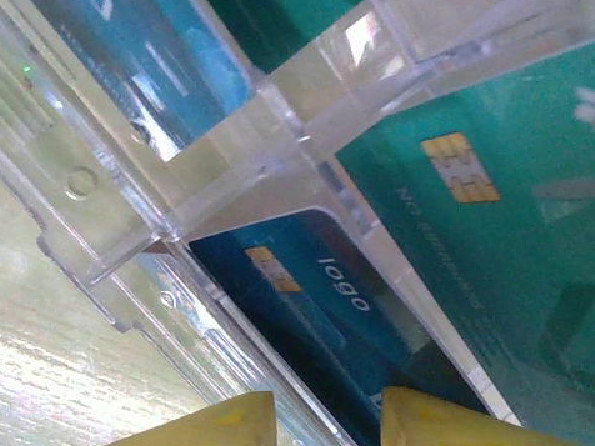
**Question:** Tap the dark blue credit card @ (304, 277) on its right side, camera view. Does the dark blue credit card @ (304, 277) end up closer or farther, relative to the teal credit card @ (541, 209)?
**Answer:** farther

**Question:** Sweeping the gripper from the image's left edge toward its right edge, which object does it meet first, the dark blue credit card @ (304, 277) or the teal credit card @ (541, 209)?
**Answer:** the dark blue credit card

**Question:** If the photo is trimmed a little at a time from the top, which of the dark blue credit card @ (304, 277) or the teal credit card @ (541, 209) gets cut off first?
**Answer:** the teal credit card

